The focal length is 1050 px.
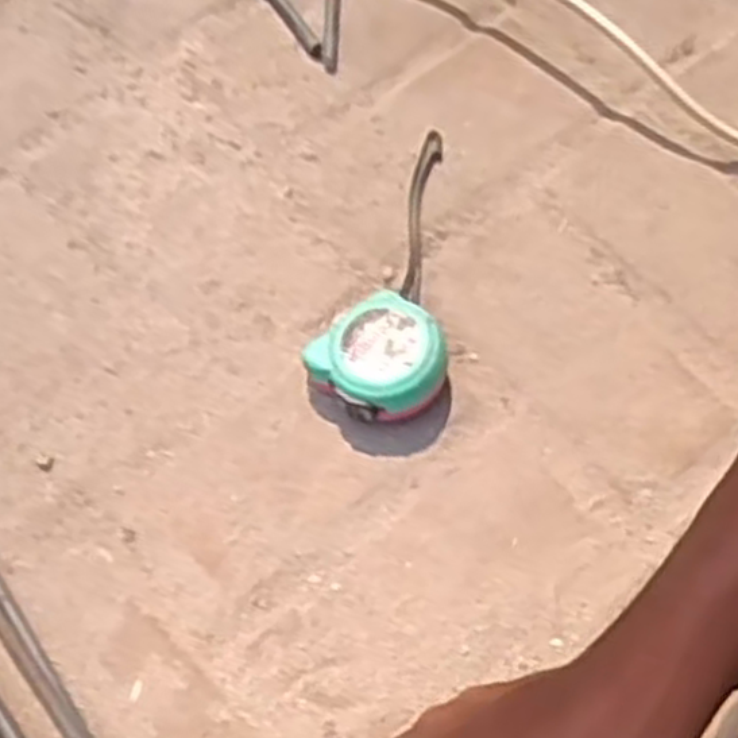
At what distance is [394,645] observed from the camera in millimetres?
524

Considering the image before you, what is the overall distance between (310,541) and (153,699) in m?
0.115

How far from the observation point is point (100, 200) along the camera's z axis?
67.9cm

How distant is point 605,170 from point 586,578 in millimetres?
267

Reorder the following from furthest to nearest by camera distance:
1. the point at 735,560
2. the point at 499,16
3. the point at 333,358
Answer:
the point at 499,16
the point at 333,358
the point at 735,560

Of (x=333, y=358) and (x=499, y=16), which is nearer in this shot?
(x=333, y=358)

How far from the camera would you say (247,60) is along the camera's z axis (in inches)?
28.49

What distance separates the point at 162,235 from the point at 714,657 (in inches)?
17.70

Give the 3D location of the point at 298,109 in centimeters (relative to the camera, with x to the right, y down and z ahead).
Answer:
(-4.2, -15.7, 70.0)

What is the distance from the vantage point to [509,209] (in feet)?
2.153

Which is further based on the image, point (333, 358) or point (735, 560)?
point (333, 358)

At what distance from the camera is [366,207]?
659 millimetres

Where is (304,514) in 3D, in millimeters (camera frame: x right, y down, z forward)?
(-34, 80, 565)

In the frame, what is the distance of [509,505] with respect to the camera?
0.560 meters

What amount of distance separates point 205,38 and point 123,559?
0.357 meters

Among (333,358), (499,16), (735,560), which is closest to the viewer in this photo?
(735,560)

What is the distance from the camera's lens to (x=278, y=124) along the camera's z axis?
69.6 cm

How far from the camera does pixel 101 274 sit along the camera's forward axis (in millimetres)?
651

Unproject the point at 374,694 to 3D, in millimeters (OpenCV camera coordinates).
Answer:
(3, 165, 513)

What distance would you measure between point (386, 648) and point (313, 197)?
287 mm

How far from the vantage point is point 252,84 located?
0.713 meters

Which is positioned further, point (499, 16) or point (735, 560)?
point (499, 16)

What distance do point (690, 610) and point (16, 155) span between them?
0.537 metres
